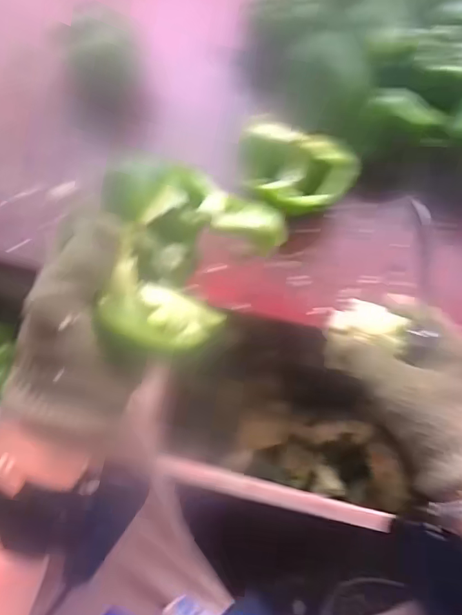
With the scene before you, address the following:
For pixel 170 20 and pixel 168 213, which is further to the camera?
pixel 170 20

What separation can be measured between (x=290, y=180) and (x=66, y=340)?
0.921 feet

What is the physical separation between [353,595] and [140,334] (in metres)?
0.260

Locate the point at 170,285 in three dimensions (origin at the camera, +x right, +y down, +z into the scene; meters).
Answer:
(-0.039, -0.014, 0.307)

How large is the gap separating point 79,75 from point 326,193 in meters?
0.276

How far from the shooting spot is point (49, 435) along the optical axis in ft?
0.835

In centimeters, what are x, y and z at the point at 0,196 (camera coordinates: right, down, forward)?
(-24.2, -11.7, 50.6)

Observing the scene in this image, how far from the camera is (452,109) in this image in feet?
1.557

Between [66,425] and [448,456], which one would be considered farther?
[448,456]

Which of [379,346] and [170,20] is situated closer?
[379,346]

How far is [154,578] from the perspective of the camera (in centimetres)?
34.9

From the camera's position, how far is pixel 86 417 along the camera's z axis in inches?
10.53

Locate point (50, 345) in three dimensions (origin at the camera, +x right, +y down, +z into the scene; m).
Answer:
(-0.093, 0.020, 0.247)

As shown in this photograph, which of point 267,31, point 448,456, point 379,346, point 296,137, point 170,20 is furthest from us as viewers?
point 170,20

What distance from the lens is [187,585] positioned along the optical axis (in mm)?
355

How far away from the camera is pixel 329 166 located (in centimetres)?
44.0

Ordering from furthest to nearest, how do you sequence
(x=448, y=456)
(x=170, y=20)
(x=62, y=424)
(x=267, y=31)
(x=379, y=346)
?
1. (x=170, y=20)
2. (x=267, y=31)
3. (x=379, y=346)
4. (x=448, y=456)
5. (x=62, y=424)

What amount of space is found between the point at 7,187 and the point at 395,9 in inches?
17.65

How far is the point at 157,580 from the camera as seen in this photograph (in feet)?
1.144

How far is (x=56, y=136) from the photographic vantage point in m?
0.509

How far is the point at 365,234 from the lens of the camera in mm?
479

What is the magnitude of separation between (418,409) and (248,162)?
0.868ft

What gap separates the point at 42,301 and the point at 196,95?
495mm
